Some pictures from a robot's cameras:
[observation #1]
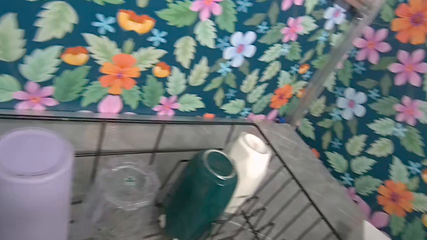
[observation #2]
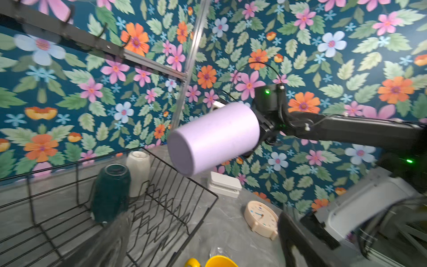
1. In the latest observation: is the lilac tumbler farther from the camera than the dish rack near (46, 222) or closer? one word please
Closer
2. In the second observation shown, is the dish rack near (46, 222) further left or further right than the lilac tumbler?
Left
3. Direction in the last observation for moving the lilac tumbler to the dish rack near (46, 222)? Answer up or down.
Down
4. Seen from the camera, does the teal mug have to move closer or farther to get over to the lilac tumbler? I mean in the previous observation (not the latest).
Closer
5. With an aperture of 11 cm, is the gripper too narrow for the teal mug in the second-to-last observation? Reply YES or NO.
NO
